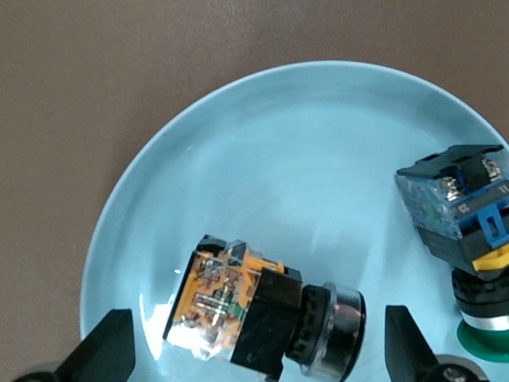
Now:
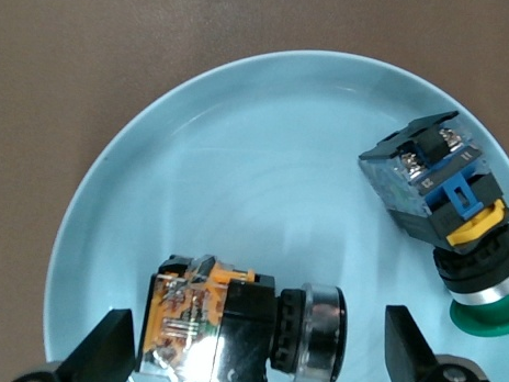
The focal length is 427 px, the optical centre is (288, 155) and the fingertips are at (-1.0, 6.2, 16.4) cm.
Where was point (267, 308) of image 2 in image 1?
[293, 300]
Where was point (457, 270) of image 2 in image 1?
[475, 294]
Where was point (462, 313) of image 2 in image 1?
[469, 334]
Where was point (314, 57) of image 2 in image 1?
[368, 70]
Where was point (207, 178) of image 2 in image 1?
[250, 168]
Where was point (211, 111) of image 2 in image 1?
[262, 106]
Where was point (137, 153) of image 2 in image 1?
[189, 135]
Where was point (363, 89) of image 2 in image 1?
[409, 107]
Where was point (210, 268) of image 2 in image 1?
[242, 253]
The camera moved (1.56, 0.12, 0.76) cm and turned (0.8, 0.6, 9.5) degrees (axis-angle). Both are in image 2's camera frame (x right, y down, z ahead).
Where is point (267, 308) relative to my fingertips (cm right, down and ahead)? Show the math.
In image 1: (293, 300)
Lens distortion: small
Corrected for the turn = (293, 300) rotated by (-0.8, -0.6, -9.5) degrees = (313, 304)
Parallax in x = 313 − 267 = 46 px
Pixels from centre = 313 − 288 = 25 px
Depth = (focal length × move right − pixels from centre × move ahead) / parallax = (427 × 1.56 − 25 × 0.76) / 46 = (666.12 − 19) / 46 = 647.12 / 46 = 14.1 cm
Right of the camera = (x − centre x) × depth / focal length = (267 − 288) × 14.1 / 427 = -0.7 cm
Down from the camera = (y − centre y) × depth / focal length = (308 − 155) × 14.1 / 427 = 5.1 cm
Offset = (right, down, depth) − fingertips = (-0.7, 5.1, 14.1) − (-1.0, 6.2, 16.4) = (0.3, -1.1, -2.3) cm
Between the fingers? maybe
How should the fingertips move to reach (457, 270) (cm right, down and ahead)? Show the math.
In image 1: (475, 294)
Lens distortion: small
Corrected for the turn = (475, 294) rotated by (-0.8, -0.6, -9.5) degrees = (491, 267)
Parallax in x = 491 − 457 = 34 px
Pixels from centre = 491 − 288 = 203 px
Depth = (focal length × move right − pixels from centre × move ahead) / parallax = (427 × 1.56 − 203 × 0.76) / 34 = (666.12 − 154.28) / 34 = 511.84 / 34 = 15.1 cm
Right of the camera = (x − centre x) × depth / focal length = (457 − 288) × 15.1 / 427 = 6.0 cm
Down from the camera = (y − centre y) × depth / focal length = (270 − 155) × 15.1 / 427 = 4.1 cm
Offset = (right, down, depth) − fingertips = (6.0, 4.1, 15.1) − (-1.0, 6.2, 16.4) = (7.0, -2.1, -1.3) cm
Between the fingers? no
